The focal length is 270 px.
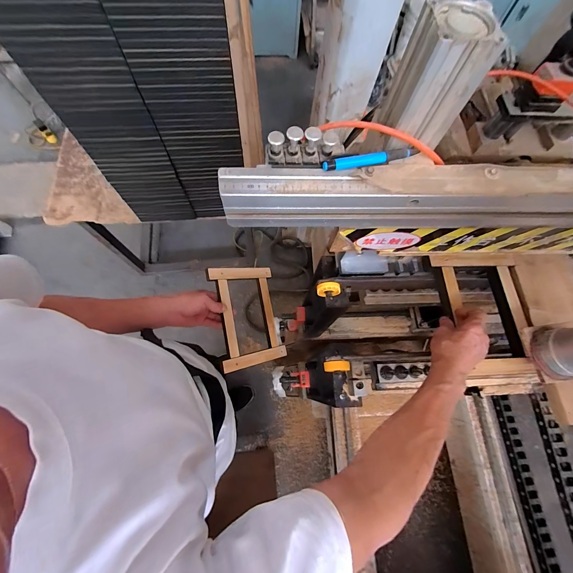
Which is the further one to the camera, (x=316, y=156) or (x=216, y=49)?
(x=216, y=49)

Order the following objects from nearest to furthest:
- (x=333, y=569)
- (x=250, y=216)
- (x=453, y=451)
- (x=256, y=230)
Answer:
(x=333, y=569) → (x=250, y=216) → (x=453, y=451) → (x=256, y=230)

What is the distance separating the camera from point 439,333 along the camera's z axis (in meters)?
0.483

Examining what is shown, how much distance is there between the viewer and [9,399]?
166mm

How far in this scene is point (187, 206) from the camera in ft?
2.872

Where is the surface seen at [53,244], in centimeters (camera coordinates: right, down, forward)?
(-151.3, -27.7, 176.8)

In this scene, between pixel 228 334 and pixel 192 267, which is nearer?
pixel 228 334

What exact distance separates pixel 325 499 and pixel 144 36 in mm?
718

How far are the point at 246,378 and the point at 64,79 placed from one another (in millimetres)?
1303

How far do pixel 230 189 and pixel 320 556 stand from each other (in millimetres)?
373

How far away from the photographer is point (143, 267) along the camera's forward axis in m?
1.515

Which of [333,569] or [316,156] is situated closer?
[333,569]

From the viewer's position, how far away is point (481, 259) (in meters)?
0.567

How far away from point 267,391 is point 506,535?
1106 mm

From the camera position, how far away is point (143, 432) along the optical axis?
0.236m

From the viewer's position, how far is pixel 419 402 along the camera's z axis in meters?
0.391

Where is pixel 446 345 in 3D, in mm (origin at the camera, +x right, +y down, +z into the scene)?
(266, 98, 453)

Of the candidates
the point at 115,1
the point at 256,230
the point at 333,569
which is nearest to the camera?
the point at 333,569

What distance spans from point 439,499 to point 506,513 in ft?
1.076

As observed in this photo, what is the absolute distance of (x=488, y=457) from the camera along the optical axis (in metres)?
1.145

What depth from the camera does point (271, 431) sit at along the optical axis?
1370 mm

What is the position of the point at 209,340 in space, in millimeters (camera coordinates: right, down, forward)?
(-423, 296, 1500)

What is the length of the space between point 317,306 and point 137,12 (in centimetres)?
79.8
